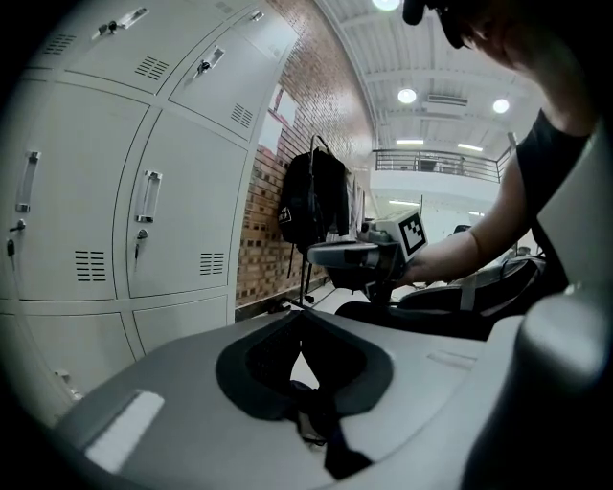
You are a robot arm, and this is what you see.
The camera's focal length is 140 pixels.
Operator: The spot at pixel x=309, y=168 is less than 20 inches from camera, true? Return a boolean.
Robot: false
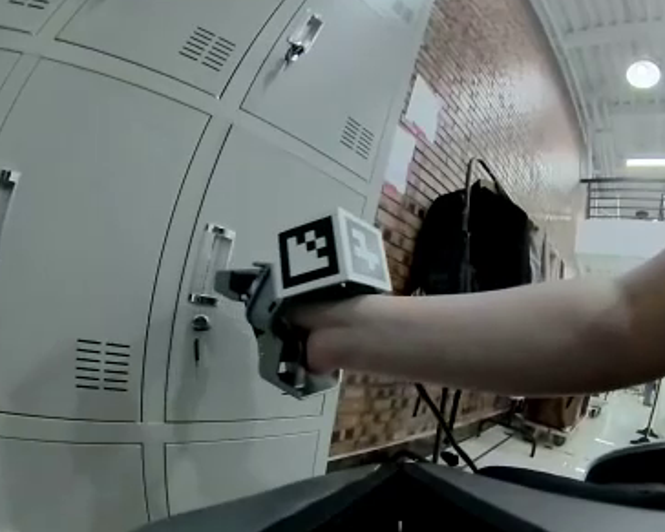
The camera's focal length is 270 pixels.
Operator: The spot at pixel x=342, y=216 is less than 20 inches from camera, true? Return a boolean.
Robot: true
